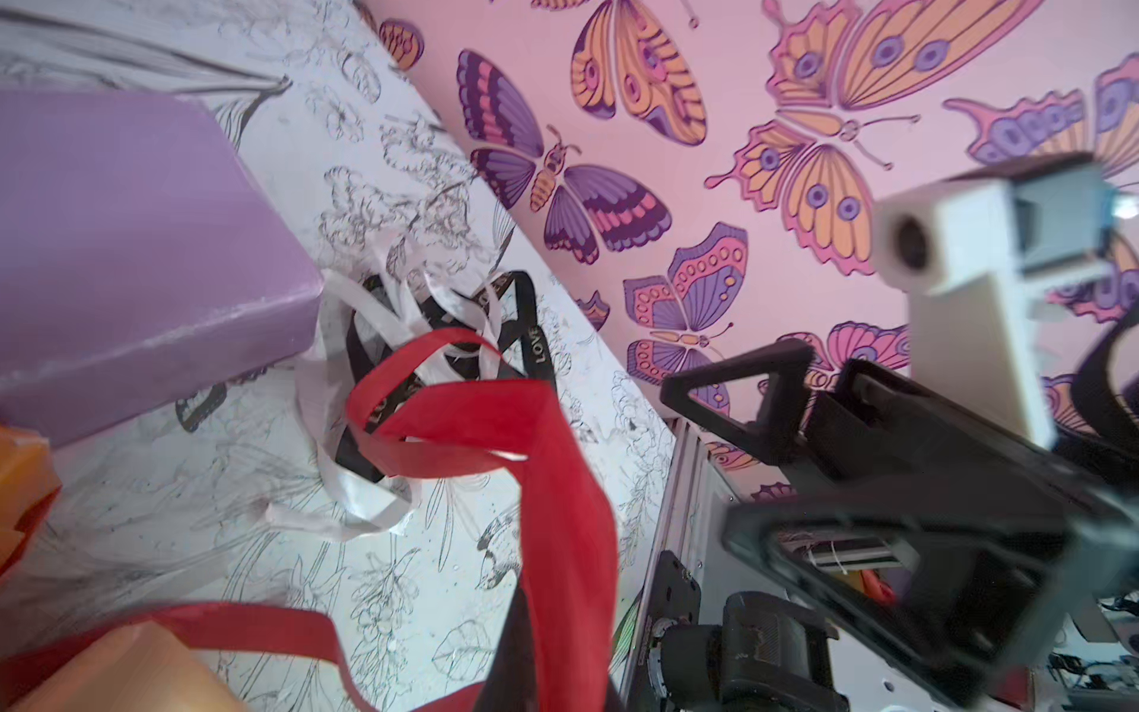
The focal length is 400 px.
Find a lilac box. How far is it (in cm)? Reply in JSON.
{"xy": [160, 280], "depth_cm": 18.1}
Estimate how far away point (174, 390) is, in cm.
21.6
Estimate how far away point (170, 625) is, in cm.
19.2
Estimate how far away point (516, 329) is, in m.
0.435
